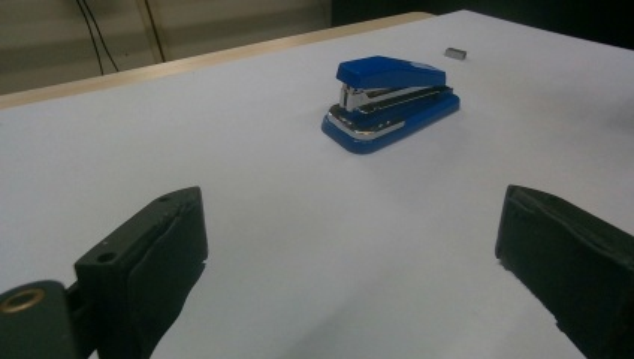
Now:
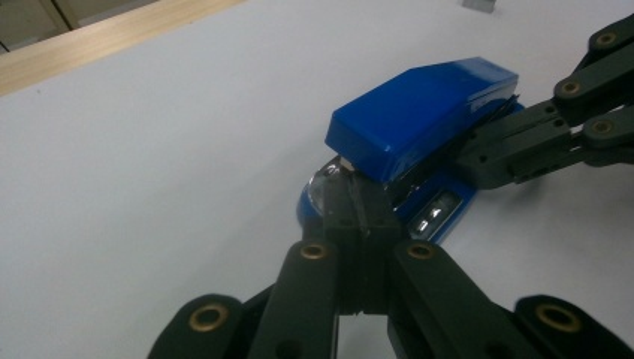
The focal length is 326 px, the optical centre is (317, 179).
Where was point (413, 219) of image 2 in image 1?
[376, 123]
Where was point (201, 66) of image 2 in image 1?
[279, 66]
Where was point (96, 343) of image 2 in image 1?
[222, 153]
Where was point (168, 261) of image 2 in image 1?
[255, 134]
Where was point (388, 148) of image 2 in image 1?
[357, 73]
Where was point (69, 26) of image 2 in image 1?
[164, 61]
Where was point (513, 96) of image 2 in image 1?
[447, 87]
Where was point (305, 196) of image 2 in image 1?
[327, 114]
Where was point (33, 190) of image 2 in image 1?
[191, 104]
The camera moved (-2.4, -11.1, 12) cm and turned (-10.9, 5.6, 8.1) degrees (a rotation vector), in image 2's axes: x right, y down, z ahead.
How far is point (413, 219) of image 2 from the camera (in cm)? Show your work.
Same point in image 1: (376, 123)
Lens distortion: small
With the camera's turn undone = (376, 123) rotated by (10.9, -5.6, -8.1) degrees = (333, 51)
Shift in y = 51 - 219 = -168 px
Pixels from centre = 51 - 179 = -128 px
Depth = (focal length * move down - pixels from centre * move ahead) / shift = (326 * (-11.1) - (-128) * 12) / (-168) = (-3618.6 - (-1536)) / (-168) = -2082.6 / (-168) = 12.4 cm
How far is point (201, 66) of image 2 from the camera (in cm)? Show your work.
Same point in image 1: (279, 66)
Lens distortion: small
With the camera's turn undone = (279, 66) rotated by (10.9, -5.6, -8.1) degrees = (219, -2)
Shift in y = -2 - 66 = -68 px
Pixels from centre = -2 - 179 = -181 px
Depth = (focal length * move down - pixels from centre * move ahead) / shift = (326 * (-11.1) - (-181) * 12) / (-68) = (-3618.6 - (-2172)) / (-68) = -1446.6 / (-68) = 21.3 cm
